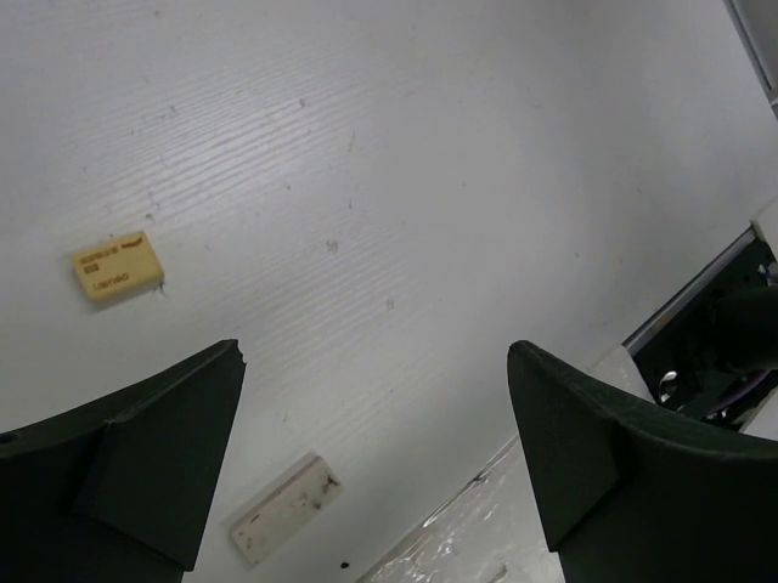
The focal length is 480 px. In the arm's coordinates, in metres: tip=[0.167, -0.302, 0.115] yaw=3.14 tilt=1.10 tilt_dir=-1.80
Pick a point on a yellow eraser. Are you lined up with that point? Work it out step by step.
Yellow eraser: pixel (117, 267)
Where the gripper would land if lowered straight down: (299, 361)
Error right in the image ≈ -0.085 m
Error up in the image ≈ 0.041 m
Image right, in the arm's axes = (cos(yaw), sin(yaw)) = (cos(3.14), sin(3.14)) = (-1.000, 0.002)
Image up, in the arm's axes = (-sin(yaw), cos(yaw)) = (-0.002, -1.000)
Move = error right × image right + error up × image up = -0.085 × (-1.000, 0.002) + 0.041 × (-0.002, -1.000) = (0.085, -0.041) m
New position = tip + move = (0.167, -0.302) + (0.085, -0.041) = (0.252, -0.343) m
Length of the move = √(0.085² + (-0.041)²) = 0.094 m
Lined up (within 0.02 m)? 0.094 ≥ 0.02, so no
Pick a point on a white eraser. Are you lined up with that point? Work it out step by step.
White eraser: pixel (283, 508)
Where the gripper would land if lowered straight down: (299, 361)
Error right in the image ≈ -0.007 m
Error up in the image ≈ -0.072 m
Image right, in the arm's axes = (cos(yaw), sin(yaw)) = (cos(3.14), sin(3.14)) = (-1.000, 0.002)
Image up, in the arm's axes = (-sin(yaw), cos(yaw)) = (-0.002, -1.000)
Move = error right × image right + error up × image up = -0.007 × (-1.000, 0.002) + (-0.072) × (-0.002, -1.000) = (0.007, 0.072) m
New position = tip + move = (0.167, -0.302) + (0.007, 0.072) = (0.174, -0.230) m
Length of the move = √(0.007² + 0.072²) = 0.072 m
Lined up (within 0.02 m)? 0.072 ≥ 0.02, so no
